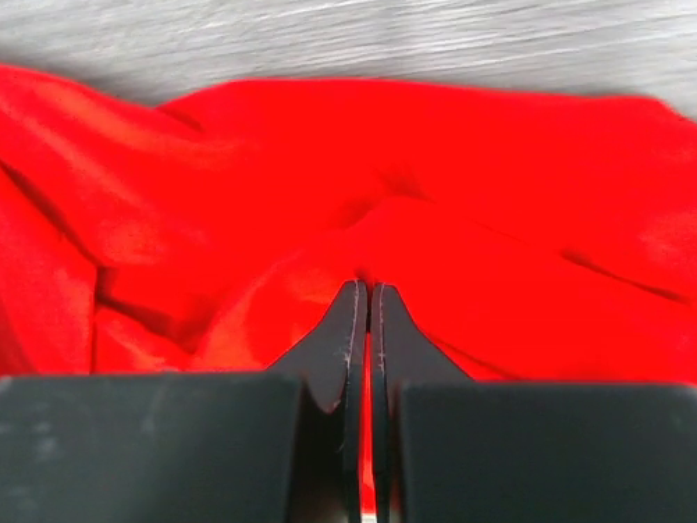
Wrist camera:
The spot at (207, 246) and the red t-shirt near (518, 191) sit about 136 mm from each other.
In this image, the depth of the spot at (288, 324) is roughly 229 mm.
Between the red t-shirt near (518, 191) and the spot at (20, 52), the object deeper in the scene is the spot at (20, 52).
